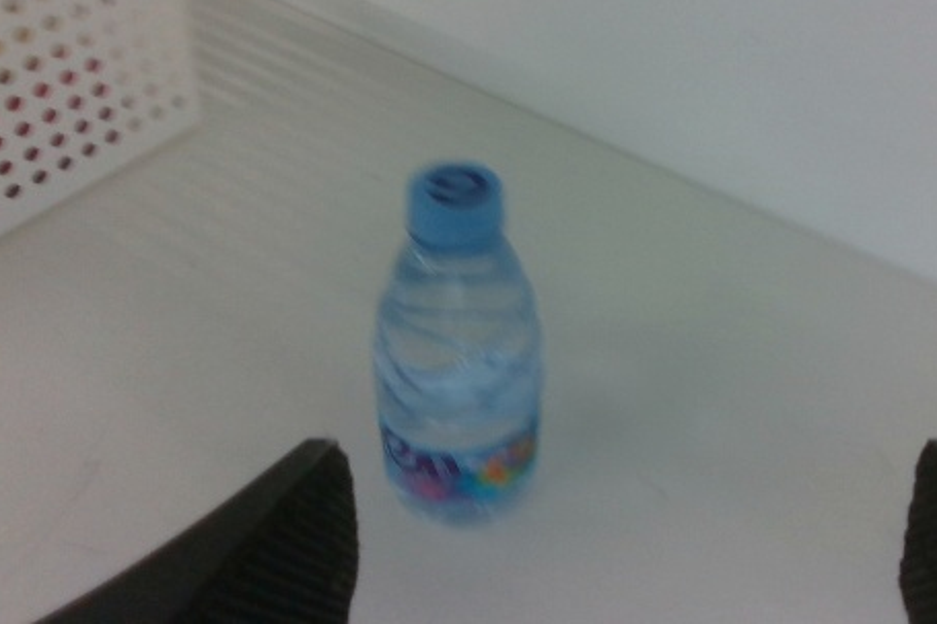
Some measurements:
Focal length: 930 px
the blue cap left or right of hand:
left
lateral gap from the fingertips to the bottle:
left 2.1 inches
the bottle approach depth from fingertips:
7.5 inches
